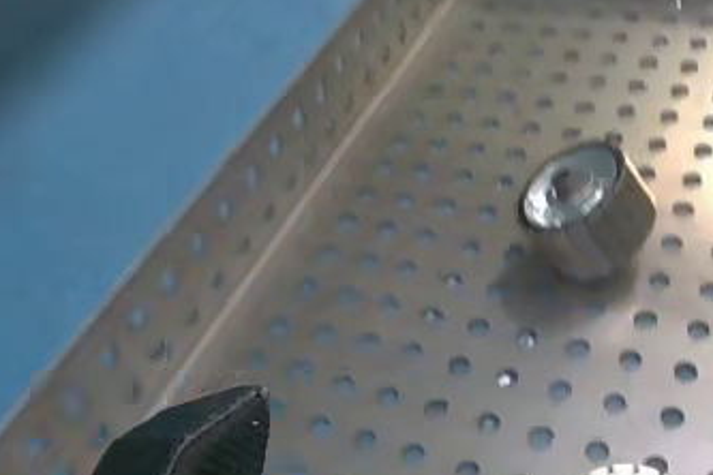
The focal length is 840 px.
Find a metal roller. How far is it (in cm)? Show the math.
Location: (585, 208)
Opposite edges: (553, 156), (622, 267)
Apparent span = √((622 - 553)² + (267 - 156)²) = 131 px
Actual span ≈ 3.7 cm
Depth = focal length · actual span / apparent span = 840 · 3.7 / 131 = 23.7 cm
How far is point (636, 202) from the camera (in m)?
0.23
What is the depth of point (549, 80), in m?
0.31
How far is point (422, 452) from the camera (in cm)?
21.9
